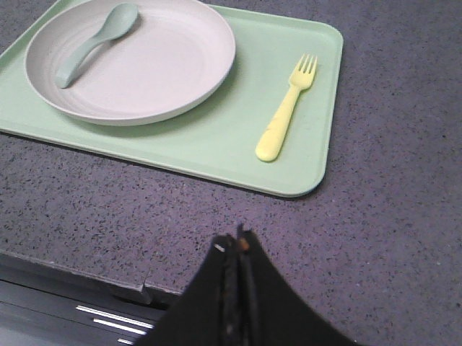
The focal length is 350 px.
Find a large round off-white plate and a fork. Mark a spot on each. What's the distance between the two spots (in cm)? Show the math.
Large round off-white plate: at (145, 77), depth ≈ 40.1 cm
Fork: at (300, 79), depth ≈ 40.2 cm
Offset in the image plane ≈ 17.5 cm
Depth offset = 40.2 − 40.1 = 0.1 cm
Distance = √(offset in the image plane² + depth offset²) = √(17.5² + 0.1²) = 17.5 cm
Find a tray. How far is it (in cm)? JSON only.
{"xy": [209, 142], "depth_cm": 35.1}
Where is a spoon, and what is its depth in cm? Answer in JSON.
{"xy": [119, 21], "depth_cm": 43.8}
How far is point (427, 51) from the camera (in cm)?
43.9
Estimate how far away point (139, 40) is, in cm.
43.9
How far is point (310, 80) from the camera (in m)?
0.399
